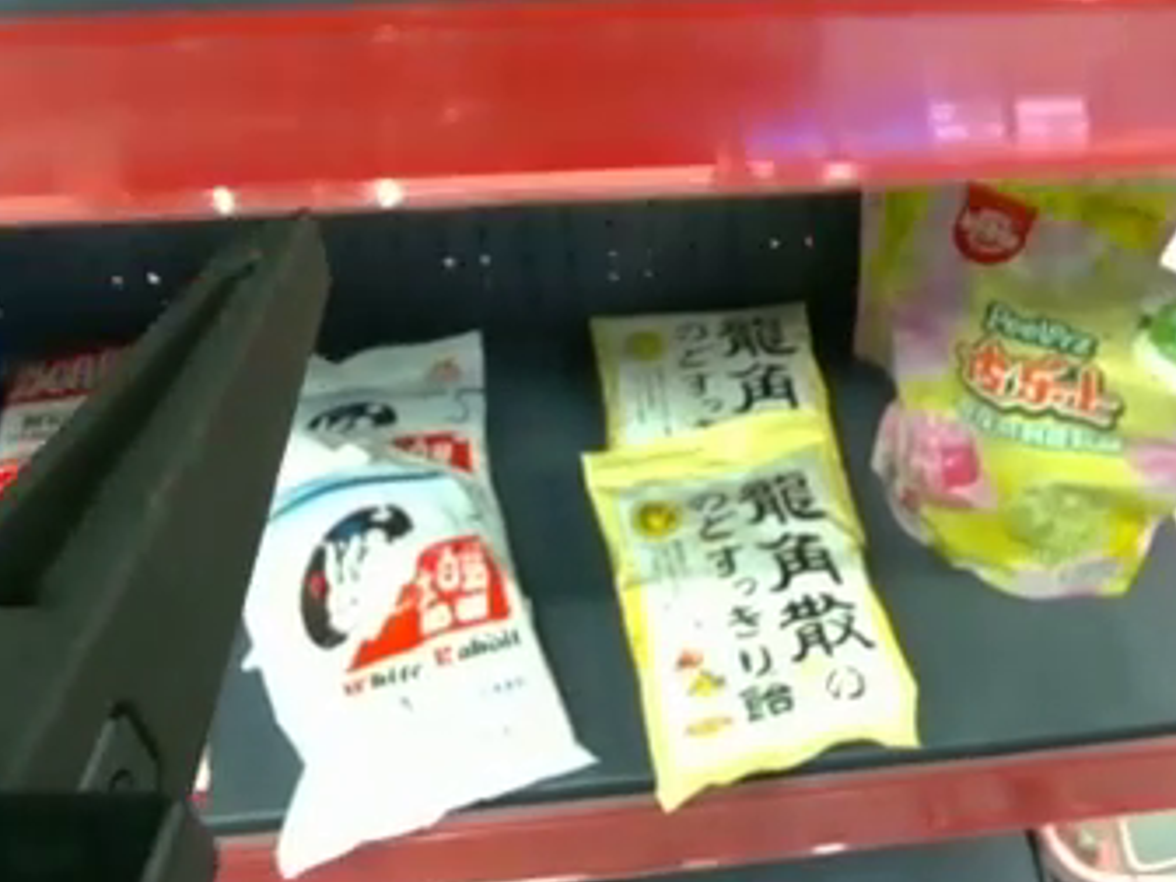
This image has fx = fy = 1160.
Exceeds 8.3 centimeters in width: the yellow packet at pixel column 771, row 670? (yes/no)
Yes
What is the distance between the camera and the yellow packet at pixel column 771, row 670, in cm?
Approximately 53.5 centimeters
